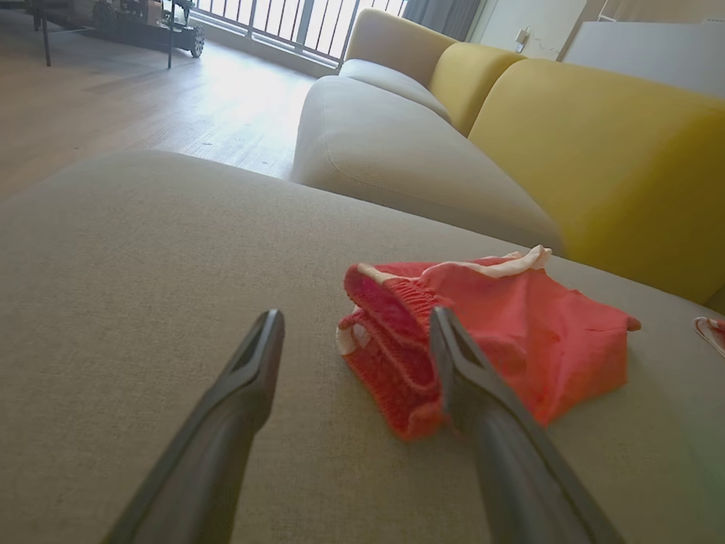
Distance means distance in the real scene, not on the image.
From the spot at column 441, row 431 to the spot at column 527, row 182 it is 105.8 centimetres.
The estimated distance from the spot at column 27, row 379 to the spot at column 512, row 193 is 90.9 centimetres.
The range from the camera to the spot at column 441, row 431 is 22.1 centimetres.
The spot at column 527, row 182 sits 111.2 centimetres from the camera.
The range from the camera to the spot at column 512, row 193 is 88.0 centimetres.
